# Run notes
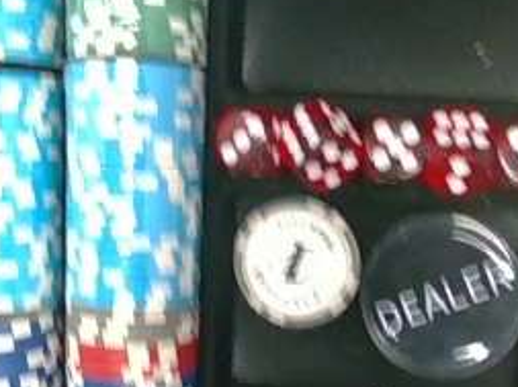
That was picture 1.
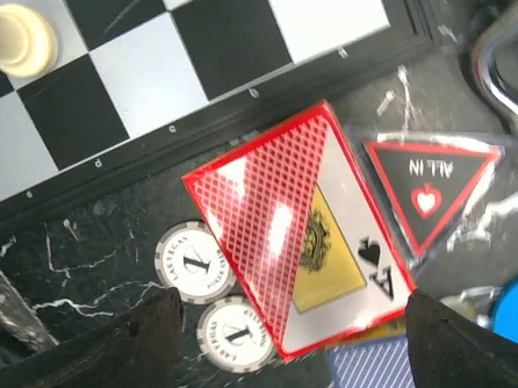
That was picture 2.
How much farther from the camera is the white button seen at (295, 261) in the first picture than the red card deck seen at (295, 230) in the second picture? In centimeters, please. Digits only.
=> 6.9
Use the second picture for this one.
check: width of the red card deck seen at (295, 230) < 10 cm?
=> yep
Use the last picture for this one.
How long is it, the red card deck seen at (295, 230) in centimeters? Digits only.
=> 9.2
